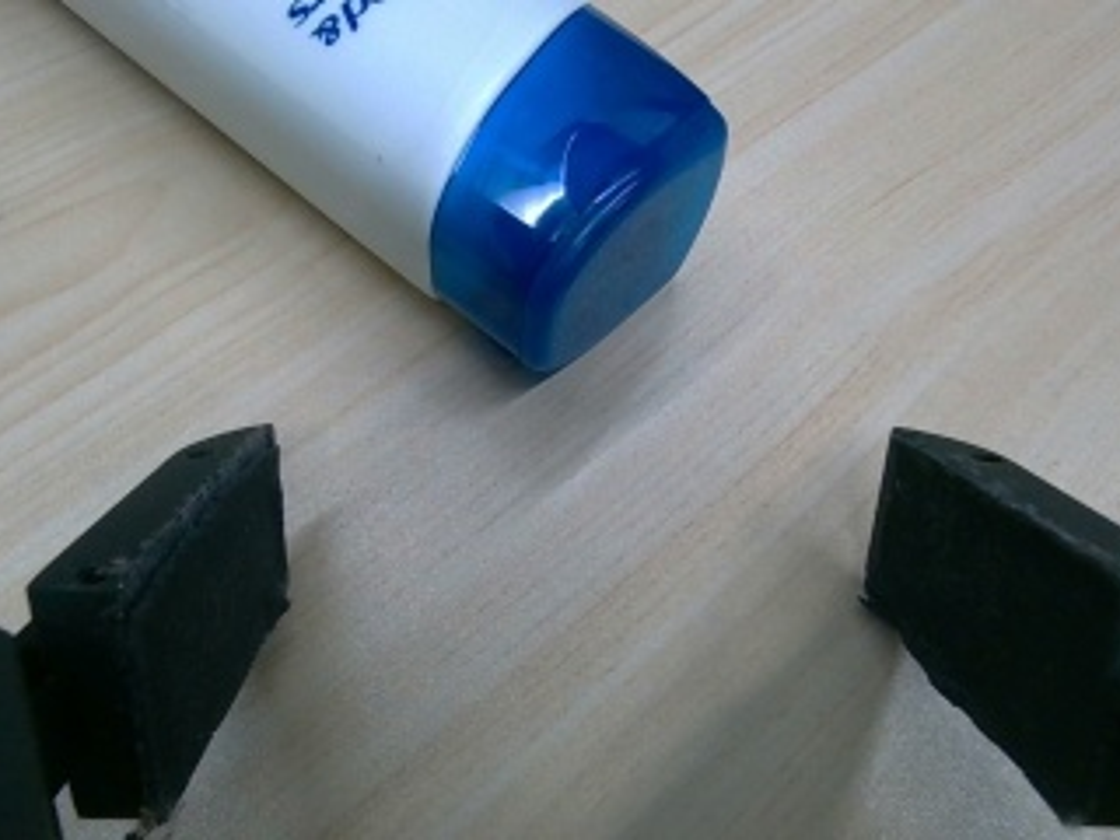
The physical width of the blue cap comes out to 4.3 centimeters.
